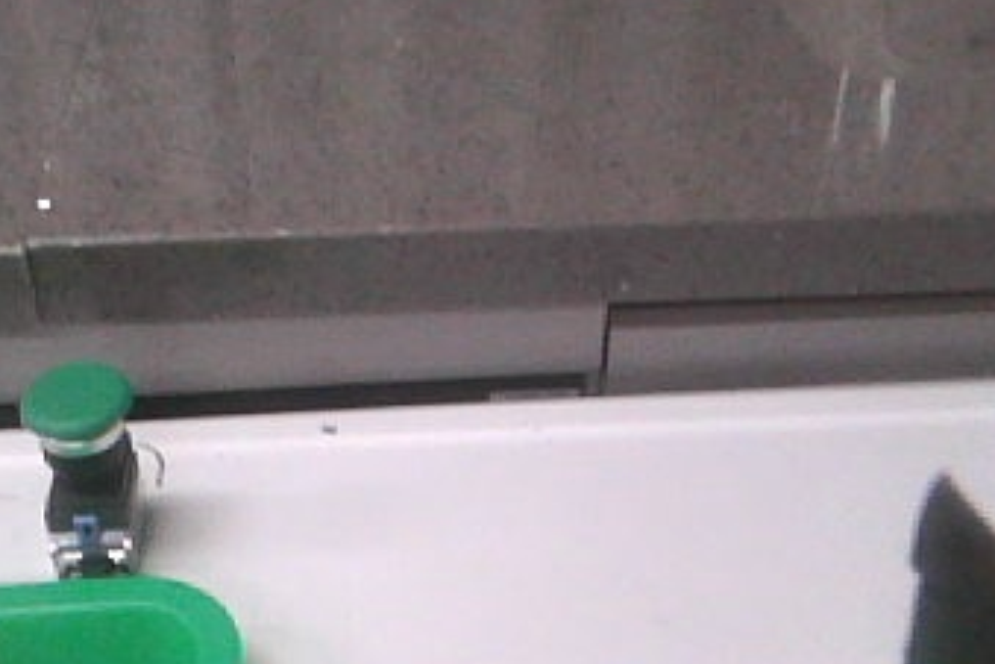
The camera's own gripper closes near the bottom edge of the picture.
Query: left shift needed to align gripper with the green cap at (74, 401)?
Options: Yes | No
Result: Yes
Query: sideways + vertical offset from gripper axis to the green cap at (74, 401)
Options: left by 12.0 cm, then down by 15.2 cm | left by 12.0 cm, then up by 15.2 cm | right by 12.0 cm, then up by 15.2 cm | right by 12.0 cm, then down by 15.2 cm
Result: left by 12.0 cm, then down by 15.2 cm
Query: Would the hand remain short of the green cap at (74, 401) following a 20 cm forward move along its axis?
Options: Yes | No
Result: Yes
